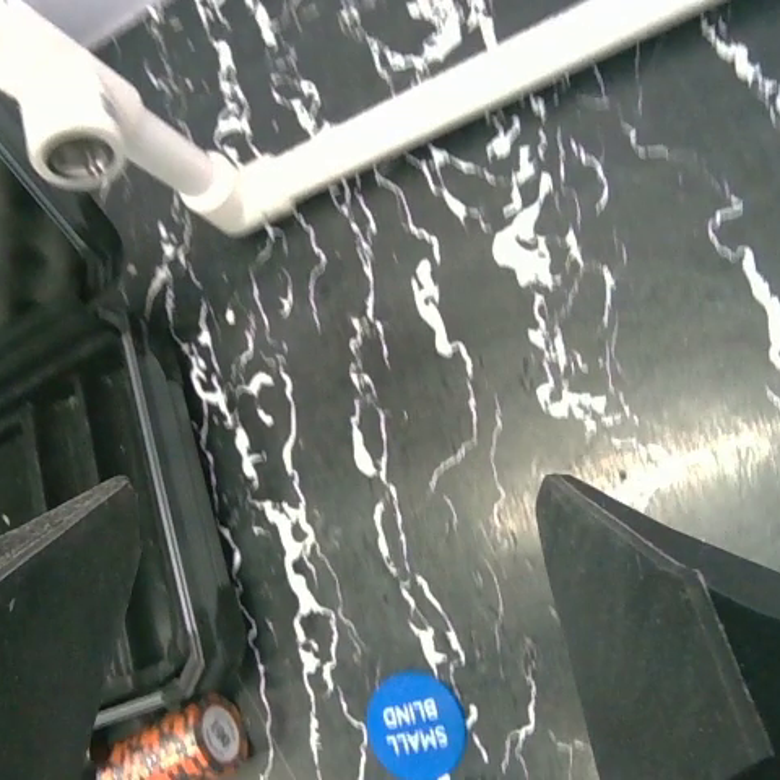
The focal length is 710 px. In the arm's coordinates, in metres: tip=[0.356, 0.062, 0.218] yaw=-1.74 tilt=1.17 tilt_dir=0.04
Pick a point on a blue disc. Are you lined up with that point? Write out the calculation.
Blue disc: pixel (416, 723)
Going straight down, the gripper lands at: (523, 530)
Error right in the image ≈ -0.055 m
Error up in the image ≈ -0.088 m
Image right, in the arm's axes = (cos(yaw), sin(yaw)) = (cos(-1.74), sin(-1.74)) = (-0.168, -0.986)
Image up, in the arm's axes = (-sin(yaw), cos(yaw)) = (0.986, -0.168)
Move = error right · image right + error up · image up = -0.055 · (-0.168, -0.986) + (-0.088) · (0.986, -0.168) = (-0.078, 0.069) m
Target = tip + move = (0.356, 0.062) + (-0.078, 0.069) = (0.278, 0.131) m
Length of the move = √((-0.078)² + 0.069²) = 0.104 m
Lined up (within 0.02 m)? 0.104 ≥ 0.02, so no
